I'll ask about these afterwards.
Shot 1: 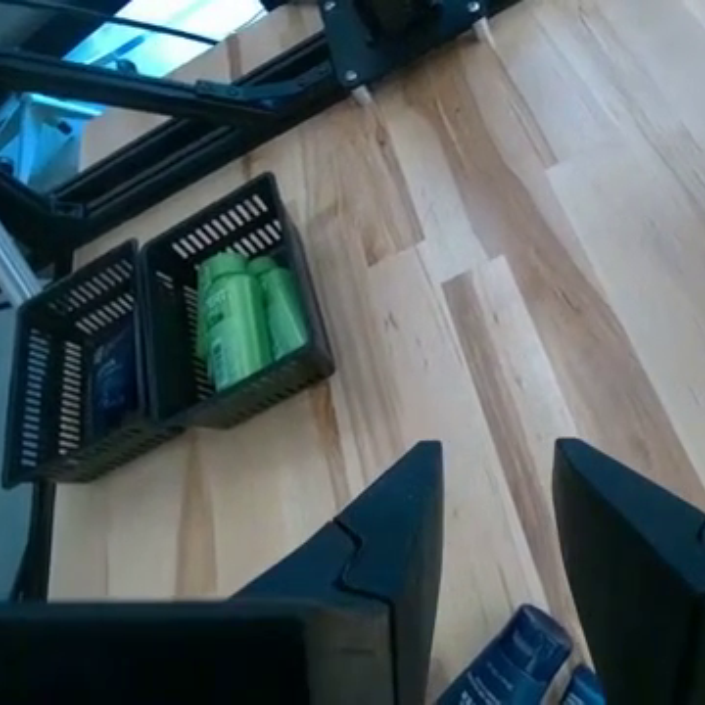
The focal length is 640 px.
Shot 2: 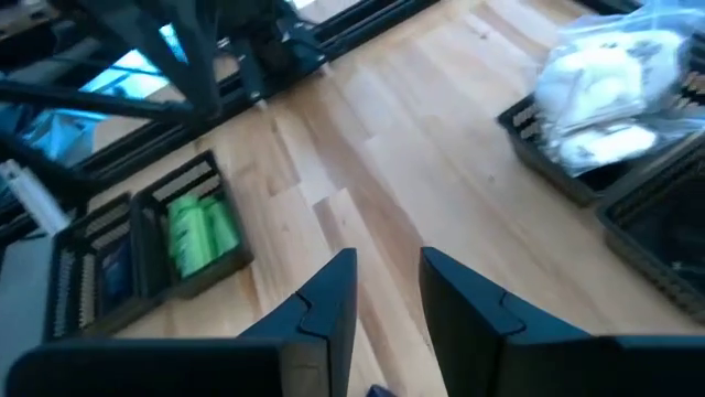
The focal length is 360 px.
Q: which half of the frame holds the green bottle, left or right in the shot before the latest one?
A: left
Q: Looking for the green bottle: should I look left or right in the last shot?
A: left
